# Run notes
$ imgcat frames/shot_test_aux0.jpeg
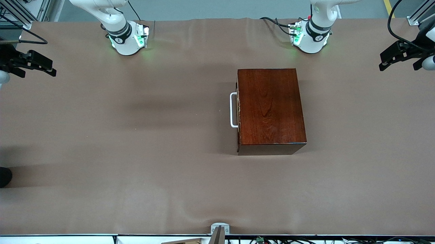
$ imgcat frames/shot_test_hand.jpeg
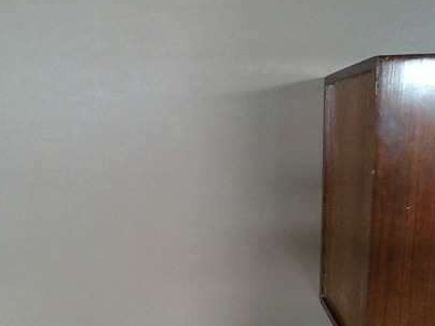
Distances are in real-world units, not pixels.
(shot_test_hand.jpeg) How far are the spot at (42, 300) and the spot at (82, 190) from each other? about 200 mm
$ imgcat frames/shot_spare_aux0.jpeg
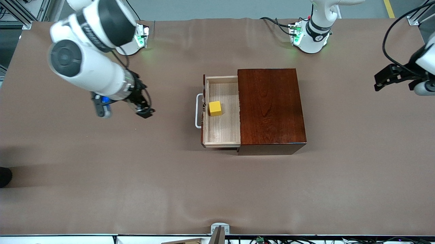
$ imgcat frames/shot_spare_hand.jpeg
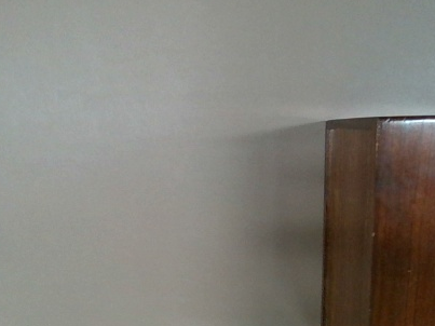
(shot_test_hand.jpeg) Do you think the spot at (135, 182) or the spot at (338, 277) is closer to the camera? the spot at (338, 277)
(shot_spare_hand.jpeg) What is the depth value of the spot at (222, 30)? about 607 mm
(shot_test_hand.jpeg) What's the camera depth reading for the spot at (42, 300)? about 661 mm
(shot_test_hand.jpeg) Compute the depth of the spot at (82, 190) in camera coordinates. about 644 mm
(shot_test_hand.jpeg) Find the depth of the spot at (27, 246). about 653 mm
